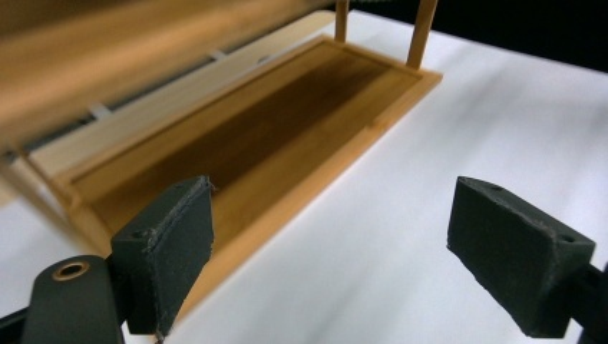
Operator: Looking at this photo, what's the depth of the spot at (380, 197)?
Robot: Around 31.7 cm
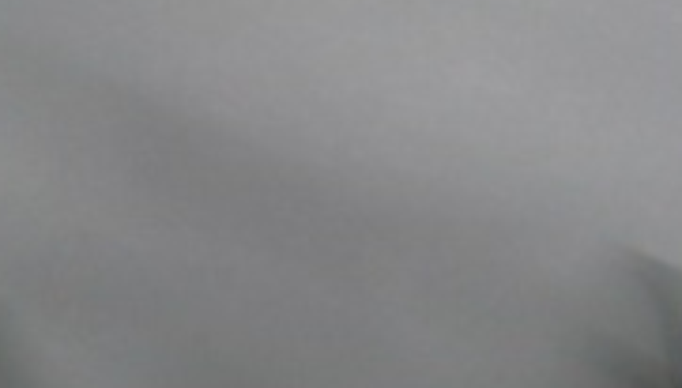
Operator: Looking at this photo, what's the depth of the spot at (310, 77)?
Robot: Around 11.9 cm
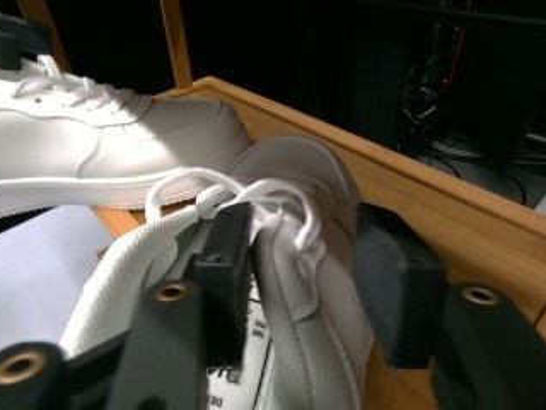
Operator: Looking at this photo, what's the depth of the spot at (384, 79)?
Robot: Around 152.8 cm
